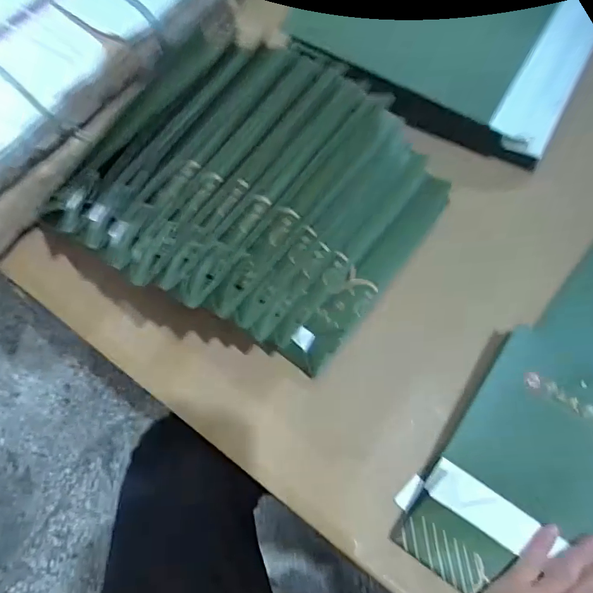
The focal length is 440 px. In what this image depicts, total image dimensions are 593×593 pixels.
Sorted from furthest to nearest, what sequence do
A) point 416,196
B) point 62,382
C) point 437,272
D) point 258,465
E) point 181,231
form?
point 62,382 → point 437,272 → point 416,196 → point 258,465 → point 181,231

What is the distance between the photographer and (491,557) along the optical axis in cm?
38.2

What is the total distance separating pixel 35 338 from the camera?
127.2 centimetres

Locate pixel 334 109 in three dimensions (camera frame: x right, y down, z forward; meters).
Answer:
(0.034, -0.169, 0.400)

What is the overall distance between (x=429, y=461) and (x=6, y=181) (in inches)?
20.36

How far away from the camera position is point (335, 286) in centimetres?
45.4

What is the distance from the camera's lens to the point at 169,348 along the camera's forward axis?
478 millimetres

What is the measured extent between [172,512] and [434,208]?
1.382ft

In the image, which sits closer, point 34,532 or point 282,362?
point 282,362

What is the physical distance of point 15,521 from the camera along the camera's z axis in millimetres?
1096

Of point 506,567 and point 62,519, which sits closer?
point 506,567

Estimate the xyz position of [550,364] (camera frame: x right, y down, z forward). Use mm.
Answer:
(294, 79, 512)

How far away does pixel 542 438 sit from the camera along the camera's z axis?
53.5cm

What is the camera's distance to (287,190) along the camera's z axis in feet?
1.264

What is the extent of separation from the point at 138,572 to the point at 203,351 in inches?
8.40

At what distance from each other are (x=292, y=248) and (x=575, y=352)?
32.4cm

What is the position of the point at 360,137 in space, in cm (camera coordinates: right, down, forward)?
(5.9, -14.9, 41.3)

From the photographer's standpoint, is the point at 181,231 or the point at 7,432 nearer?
the point at 181,231

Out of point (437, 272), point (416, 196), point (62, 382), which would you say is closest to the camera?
point (416, 196)

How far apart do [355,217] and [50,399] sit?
3.594 feet

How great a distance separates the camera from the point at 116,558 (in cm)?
41.8

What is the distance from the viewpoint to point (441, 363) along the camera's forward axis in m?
0.521

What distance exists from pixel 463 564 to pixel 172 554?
26.2 cm
